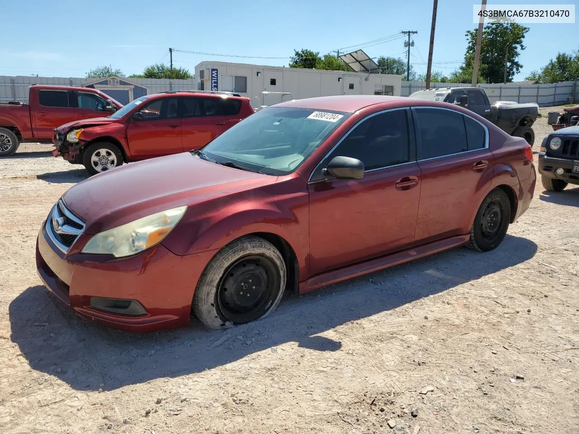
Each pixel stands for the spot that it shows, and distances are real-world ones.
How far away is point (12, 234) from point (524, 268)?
5580 millimetres

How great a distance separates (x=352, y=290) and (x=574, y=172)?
5.65 m

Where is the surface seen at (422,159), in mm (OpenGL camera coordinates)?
(1221, 529, -4242)

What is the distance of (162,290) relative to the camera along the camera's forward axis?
2.94 metres

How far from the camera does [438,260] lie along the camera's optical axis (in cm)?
486

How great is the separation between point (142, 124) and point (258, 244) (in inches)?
283

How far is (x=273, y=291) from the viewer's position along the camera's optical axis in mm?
3461

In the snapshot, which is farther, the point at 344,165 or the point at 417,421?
the point at 344,165

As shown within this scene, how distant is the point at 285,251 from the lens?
3.52m

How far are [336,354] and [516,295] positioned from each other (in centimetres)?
196

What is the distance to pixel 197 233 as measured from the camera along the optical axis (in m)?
2.97

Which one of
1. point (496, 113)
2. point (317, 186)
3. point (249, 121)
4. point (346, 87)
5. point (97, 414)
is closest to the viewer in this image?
point (97, 414)

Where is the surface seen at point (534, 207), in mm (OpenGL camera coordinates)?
(3874, 154, -7320)

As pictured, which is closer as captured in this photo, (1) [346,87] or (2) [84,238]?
(2) [84,238]

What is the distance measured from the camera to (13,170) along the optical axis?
10.0m

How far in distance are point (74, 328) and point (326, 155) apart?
223 cm

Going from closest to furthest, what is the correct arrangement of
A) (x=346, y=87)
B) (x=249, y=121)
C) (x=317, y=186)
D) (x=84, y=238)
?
(x=84, y=238) → (x=317, y=186) → (x=249, y=121) → (x=346, y=87)

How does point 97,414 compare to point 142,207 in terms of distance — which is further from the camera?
point 142,207

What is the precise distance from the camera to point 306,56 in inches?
2398

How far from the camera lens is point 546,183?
334 inches

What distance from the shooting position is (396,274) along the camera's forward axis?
4449 mm

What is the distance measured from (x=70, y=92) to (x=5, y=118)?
5.91 ft

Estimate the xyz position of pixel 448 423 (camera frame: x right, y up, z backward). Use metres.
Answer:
(0.85, -1.10, -2.45)
